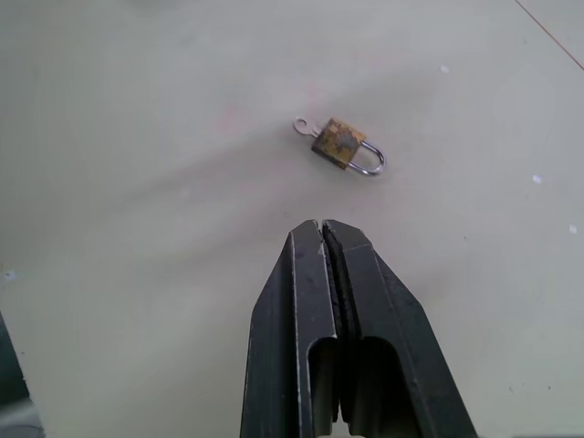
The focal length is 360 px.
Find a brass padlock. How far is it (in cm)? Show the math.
Location: (338, 141)
Opposite edges: (297, 117), (382, 169)
Size in the image = sqrt((382 - 297)**2 + (169 - 117)**2) = 100 px
Real size ~ 5.7 cm
Depth = focal length * real size / size in the image = 360 * 5.7 / 100 = 20.5 cm
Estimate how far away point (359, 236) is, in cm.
8.0
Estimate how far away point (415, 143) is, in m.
0.211
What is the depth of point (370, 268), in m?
0.071
